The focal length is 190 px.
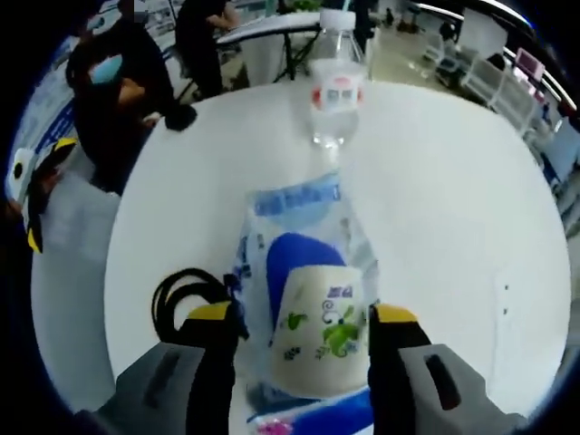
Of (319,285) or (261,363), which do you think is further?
(261,363)

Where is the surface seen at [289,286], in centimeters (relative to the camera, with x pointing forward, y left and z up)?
(12.3, 0.7, -4.3)

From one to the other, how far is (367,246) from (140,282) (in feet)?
0.921

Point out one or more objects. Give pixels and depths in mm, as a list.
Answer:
- paper cup (320, 330): 95 mm

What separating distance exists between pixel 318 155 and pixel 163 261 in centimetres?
23.9

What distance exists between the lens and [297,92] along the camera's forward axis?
0.315 m

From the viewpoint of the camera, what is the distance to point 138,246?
0.659 ft

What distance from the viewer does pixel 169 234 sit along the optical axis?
0.206m

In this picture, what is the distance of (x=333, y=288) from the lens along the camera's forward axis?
0.353 feet

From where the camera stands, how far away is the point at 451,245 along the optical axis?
0.581 feet

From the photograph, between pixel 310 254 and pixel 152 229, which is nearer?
pixel 310 254

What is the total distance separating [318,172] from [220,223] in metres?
0.130

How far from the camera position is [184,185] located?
0.774 ft

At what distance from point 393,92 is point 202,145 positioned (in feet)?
1.306

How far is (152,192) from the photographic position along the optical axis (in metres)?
0.238

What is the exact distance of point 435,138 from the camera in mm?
251

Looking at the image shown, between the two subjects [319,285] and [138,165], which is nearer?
[319,285]

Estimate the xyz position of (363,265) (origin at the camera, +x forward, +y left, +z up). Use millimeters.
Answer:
(166, -59, -40)
